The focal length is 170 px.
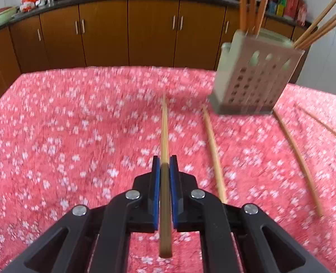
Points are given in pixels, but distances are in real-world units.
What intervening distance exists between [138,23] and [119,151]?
3.907 ft

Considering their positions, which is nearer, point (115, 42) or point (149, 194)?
point (149, 194)

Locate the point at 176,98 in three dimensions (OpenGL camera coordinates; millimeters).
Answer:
(16, 67, -296)

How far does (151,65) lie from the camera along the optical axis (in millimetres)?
1343

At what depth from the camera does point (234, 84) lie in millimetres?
232

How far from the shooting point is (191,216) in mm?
73

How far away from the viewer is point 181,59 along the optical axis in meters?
1.330

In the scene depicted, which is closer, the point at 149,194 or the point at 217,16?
the point at 149,194

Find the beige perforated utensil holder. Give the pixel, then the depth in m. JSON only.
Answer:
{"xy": [252, 79], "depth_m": 0.225}

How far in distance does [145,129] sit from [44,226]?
0.187 meters

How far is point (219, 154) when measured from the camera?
0.737ft

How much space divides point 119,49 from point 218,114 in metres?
1.212

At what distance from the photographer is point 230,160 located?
0.219 metres

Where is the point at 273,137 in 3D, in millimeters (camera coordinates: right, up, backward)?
(178, -5, -254)

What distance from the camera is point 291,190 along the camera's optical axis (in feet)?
0.618

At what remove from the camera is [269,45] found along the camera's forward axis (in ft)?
0.584

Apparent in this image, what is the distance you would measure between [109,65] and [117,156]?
1307 mm

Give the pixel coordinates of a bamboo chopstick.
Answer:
(164,129)

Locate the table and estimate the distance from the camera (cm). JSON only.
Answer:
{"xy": [53, 146], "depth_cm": 20.4}

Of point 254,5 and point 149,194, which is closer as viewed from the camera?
point 149,194
